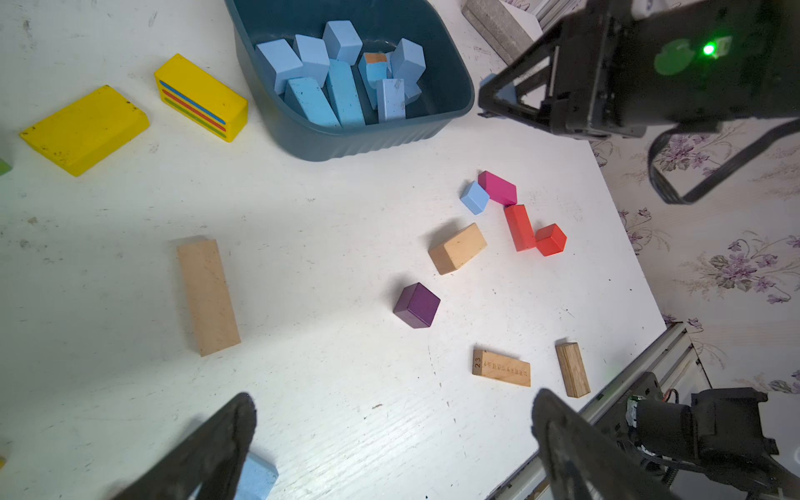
Which direction, right or left as seen in the image, should the red block at [518, 219] be nudged to get it farther from the blue block at [340, 82]? Right
Suppose the red block at [518, 219] leans over sideways onto the blue block at [340, 82]. Which side of the red block at [518, 219] should be propped, left or right, camera's view? Left
